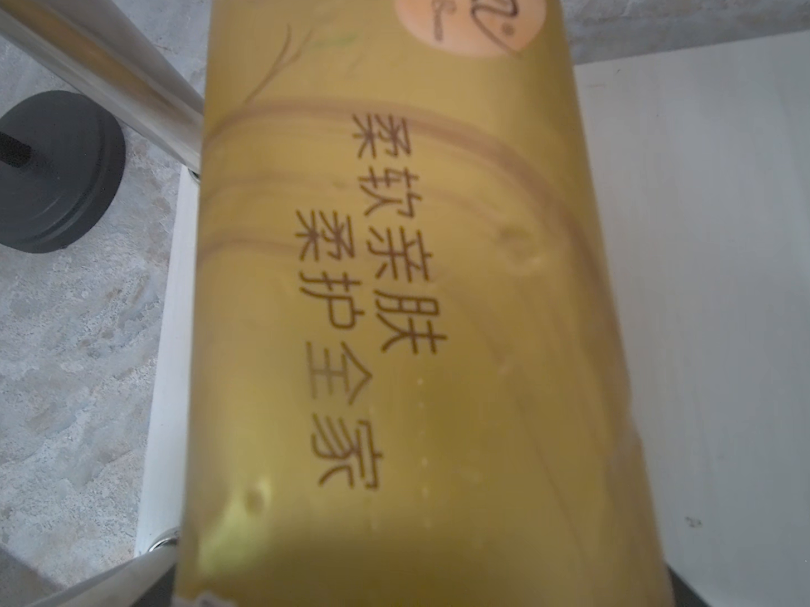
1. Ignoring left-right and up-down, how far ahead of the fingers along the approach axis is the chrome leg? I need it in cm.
roughly 6.8 cm
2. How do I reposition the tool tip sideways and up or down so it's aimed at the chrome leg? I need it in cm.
left by 10.5 cm; up by 10.0 cm
